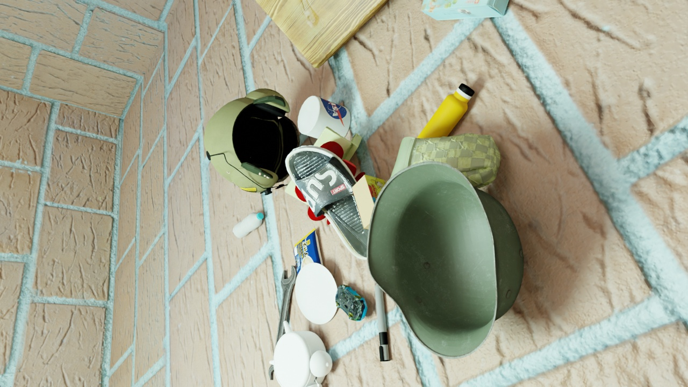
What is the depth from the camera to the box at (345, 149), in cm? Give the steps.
Edge pixels: (342, 136), (299, 201)
Real size across the view ~ 17.5 cm
Size in pixels = sqrt((342 - 299)**2 + (201 - 136)**2) = 78 px
Focal length ~ 490 px
Depth = focal length * real size / size in pixels = 490 * 17.5 / 78 = 109.9 cm
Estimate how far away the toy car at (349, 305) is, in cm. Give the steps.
Edge pixels: (337, 289), (365, 316)
Real size across the view ~ 7.8 cm
Size in pixels = sqrt((365 - 337)**2 + (316 - 289)**2) = 39 px
Depth = focal length * real size / size in pixels = 490 * 7.8 / 39 = 98.0 cm
